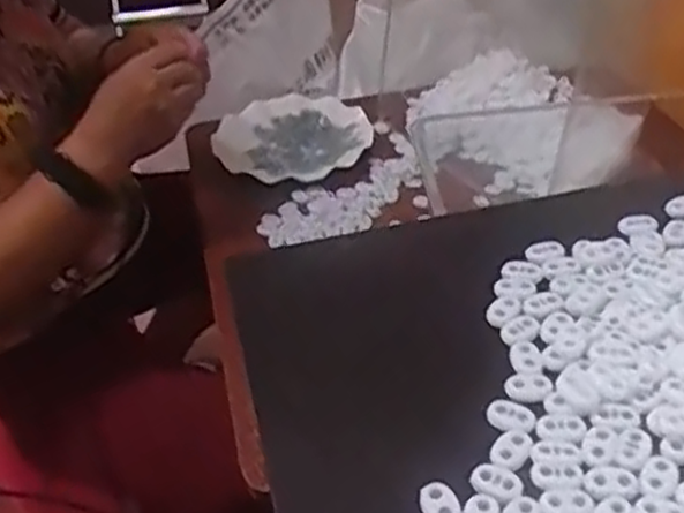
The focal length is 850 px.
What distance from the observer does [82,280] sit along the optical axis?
91.9cm

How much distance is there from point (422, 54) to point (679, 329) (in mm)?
1038

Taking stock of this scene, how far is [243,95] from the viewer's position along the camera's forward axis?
1428 millimetres

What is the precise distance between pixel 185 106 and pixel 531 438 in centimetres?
56.8

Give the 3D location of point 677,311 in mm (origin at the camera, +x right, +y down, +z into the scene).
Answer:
(170, 28, 432)

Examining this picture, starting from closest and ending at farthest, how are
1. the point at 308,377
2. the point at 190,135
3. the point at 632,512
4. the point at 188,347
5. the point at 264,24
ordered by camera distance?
1. the point at 632,512
2. the point at 308,377
3. the point at 190,135
4. the point at 188,347
5. the point at 264,24

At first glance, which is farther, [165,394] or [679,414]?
[165,394]

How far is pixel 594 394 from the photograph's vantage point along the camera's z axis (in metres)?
0.401

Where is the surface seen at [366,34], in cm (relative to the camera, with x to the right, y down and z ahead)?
(4.2, -38.3, 146.7)

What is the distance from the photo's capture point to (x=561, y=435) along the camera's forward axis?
1.270 feet

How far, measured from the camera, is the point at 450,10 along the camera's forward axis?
53.52 inches

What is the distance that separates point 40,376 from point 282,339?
771 millimetres

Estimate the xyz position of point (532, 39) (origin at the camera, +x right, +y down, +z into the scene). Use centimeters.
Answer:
(31.2, -35.6, 139.8)

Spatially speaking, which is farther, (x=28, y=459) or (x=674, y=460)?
(x=28, y=459)

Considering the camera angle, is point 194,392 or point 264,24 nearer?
point 194,392

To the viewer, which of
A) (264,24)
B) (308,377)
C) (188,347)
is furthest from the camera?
(264,24)

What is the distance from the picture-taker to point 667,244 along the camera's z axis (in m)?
0.491

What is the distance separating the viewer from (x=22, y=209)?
78.6 cm

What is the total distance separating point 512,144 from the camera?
99.5 centimetres

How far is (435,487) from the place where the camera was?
0.367 metres

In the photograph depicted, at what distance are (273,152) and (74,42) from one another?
336mm

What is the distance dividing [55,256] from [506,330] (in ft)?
1.798

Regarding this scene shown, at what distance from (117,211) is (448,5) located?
687 mm
